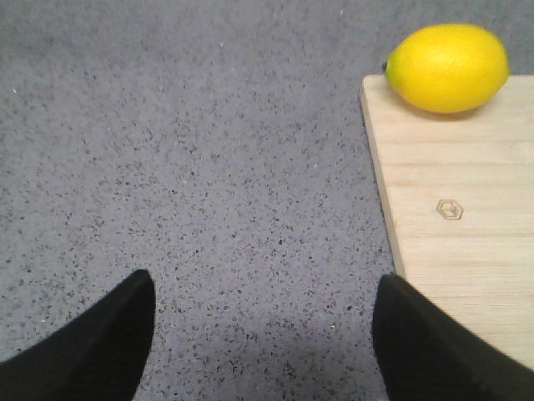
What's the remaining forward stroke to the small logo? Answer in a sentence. To be level with the small logo, the gripper must still advance 15.9 centimetres.
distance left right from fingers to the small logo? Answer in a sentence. The side-to-side move that centers the gripper on the small logo is 12.8 centimetres right.
